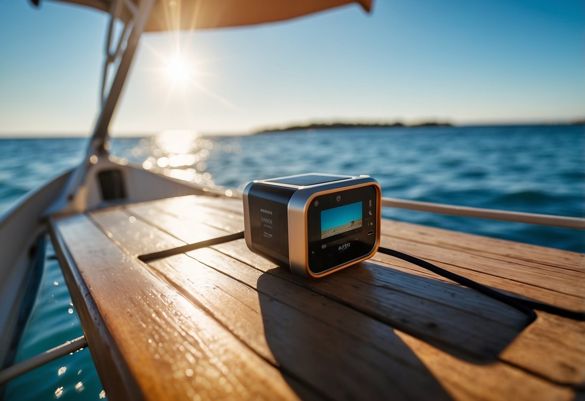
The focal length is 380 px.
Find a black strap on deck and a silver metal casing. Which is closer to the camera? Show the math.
Black strap on deck: at (191, 247), depth ≈ 47.3 cm
Silver metal casing: at (301, 219), depth ≈ 31.8 cm
Comparison: 31.8 < 47.3
Closer to the camera: silver metal casing
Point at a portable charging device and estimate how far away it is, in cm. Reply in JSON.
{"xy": [313, 221], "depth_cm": 32.8}
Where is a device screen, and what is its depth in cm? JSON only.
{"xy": [341, 219], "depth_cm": 35.0}
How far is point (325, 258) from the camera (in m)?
0.348
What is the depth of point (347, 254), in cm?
36.7
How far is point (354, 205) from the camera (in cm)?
35.8
